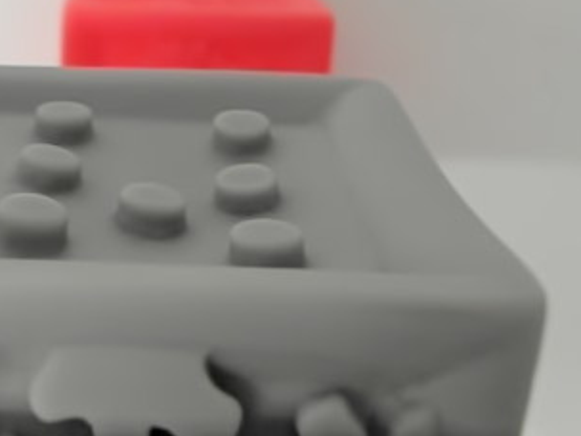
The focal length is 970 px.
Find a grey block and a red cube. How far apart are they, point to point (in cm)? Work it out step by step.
Grey block: pixel (220, 327), depth ≈ 7.0 cm
Red cube: pixel (224, 18), depth ≈ 18.9 cm
Offset in the image plane ≈ 3.4 cm
Depth offset = 18.9 − 7.0 = 11.9 cm
Distance = √(offset in the image plane² + depth offset²) = √(3.4² + 11.9²) = 12.4 cm
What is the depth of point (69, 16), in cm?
19.0
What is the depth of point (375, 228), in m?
0.08
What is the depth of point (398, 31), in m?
0.24
